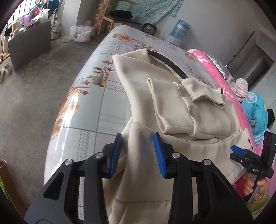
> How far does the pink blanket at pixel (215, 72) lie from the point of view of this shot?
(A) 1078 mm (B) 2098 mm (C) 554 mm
(C) 554 mm
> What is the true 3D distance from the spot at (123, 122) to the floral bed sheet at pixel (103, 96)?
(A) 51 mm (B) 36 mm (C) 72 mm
(A) 51 mm
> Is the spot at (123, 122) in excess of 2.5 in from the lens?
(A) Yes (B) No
(A) Yes
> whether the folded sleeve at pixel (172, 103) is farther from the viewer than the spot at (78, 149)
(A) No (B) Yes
(B) Yes
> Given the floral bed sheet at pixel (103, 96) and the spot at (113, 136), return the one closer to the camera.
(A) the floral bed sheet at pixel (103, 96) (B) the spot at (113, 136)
(B) the spot at (113, 136)
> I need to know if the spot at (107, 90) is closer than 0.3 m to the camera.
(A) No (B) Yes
(B) Yes
